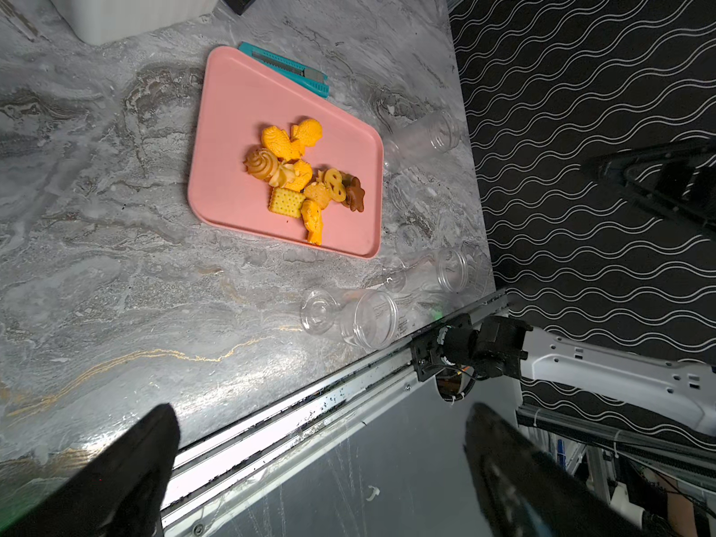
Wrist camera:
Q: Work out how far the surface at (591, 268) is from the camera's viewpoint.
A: 697 millimeters
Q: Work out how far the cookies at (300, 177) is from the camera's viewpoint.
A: 400 millimeters
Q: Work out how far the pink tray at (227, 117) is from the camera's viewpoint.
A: 351 millimeters
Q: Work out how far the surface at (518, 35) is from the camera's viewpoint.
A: 717 millimeters
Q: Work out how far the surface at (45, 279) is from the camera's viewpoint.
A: 234 millimeters
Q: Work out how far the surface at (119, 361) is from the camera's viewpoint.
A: 269 millimeters
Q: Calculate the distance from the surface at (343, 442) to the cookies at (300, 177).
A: 355 millimeters
